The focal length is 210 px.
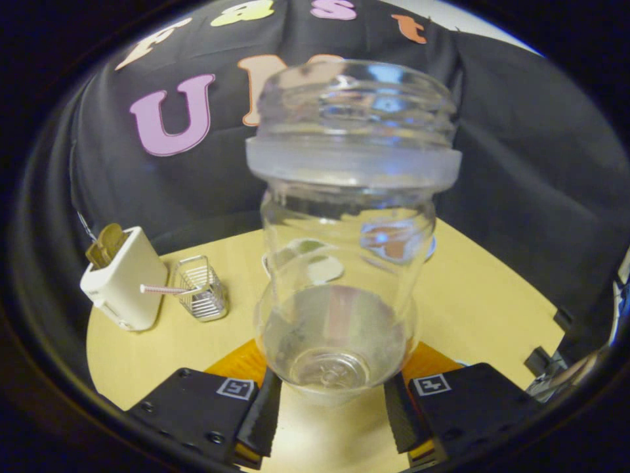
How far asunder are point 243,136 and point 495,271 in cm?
82.3

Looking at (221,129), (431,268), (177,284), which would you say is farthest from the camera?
(221,129)

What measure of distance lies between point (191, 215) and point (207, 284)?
0.46 metres

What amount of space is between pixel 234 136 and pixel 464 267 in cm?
76.2

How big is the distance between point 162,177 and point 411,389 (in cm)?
78.6

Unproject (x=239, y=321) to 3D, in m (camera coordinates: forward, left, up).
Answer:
(0.347, 0.142, -0.174)

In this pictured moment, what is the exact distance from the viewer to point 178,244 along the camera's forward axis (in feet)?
2.22

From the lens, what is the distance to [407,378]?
2.79 inches

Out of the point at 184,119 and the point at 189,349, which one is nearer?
the point at 189,349

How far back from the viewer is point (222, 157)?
23.31 inches

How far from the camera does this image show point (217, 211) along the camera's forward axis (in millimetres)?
678

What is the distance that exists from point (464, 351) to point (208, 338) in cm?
43.8

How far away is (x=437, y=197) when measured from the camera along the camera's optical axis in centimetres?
102.8

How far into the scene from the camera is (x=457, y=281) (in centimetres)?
38.0

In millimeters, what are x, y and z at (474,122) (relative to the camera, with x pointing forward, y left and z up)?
(667, -733, 644)

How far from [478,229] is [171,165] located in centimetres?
134.3

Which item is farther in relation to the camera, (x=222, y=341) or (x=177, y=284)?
(x=177, y=284)

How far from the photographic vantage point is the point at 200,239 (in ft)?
2.30

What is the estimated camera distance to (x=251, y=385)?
6.7 cm

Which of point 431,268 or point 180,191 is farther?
point 180,191

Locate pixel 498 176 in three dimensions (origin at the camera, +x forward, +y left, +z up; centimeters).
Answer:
(66.7, -81.2, 32.8)

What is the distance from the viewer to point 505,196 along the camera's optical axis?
66.4cm

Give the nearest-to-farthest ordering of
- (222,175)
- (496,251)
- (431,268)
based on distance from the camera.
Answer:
(431,268) < (222,175) < (496,251)
